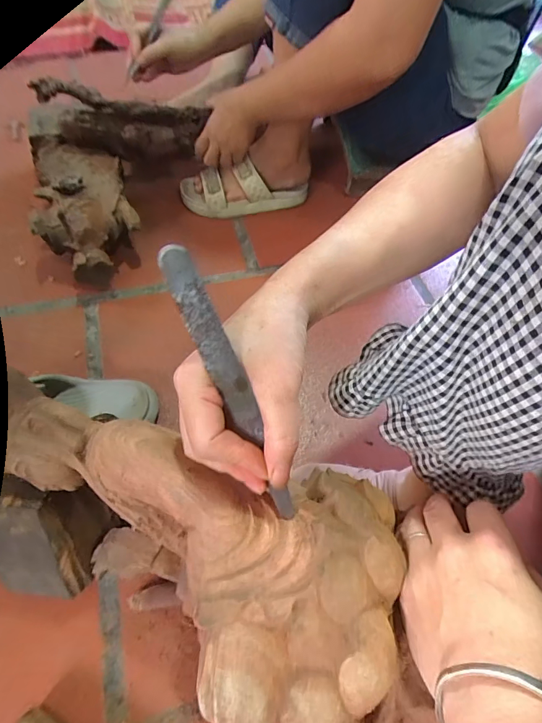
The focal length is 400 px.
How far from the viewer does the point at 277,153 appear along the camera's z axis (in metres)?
0.642

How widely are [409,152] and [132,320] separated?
0.575 metres

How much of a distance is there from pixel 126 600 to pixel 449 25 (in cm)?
82.1

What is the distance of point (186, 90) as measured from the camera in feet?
2.497

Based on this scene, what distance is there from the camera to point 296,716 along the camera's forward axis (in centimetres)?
19.0

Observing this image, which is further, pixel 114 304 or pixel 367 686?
pixel 114 304

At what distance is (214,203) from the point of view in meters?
0.670

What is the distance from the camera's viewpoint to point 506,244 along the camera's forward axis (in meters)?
0.177

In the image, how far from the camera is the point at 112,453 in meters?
0.255

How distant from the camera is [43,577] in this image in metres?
0.360

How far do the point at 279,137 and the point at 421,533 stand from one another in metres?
0.584

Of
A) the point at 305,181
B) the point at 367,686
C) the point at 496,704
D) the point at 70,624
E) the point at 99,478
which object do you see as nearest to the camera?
the point at 496,704

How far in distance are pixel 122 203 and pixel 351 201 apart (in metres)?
0.439

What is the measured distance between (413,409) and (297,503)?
0.109 m

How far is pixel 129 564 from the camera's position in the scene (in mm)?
323

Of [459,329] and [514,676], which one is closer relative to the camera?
[514,676]

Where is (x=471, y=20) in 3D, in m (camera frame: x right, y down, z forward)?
(0.278, -0.472, 0.550)

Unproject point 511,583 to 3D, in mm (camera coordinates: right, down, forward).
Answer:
(119, 110, 197)

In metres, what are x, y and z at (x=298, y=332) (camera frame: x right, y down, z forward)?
(0.017, -0.018, 0.238)

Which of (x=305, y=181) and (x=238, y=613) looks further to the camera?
(x=305, y=181)

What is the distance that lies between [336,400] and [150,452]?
0.142 metres

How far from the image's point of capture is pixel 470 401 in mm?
249

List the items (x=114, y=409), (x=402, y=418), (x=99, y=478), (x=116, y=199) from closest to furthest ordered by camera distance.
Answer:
(x=99, y=478), (x=402, y=418), (x=114, y=409), (x=116, y=199)
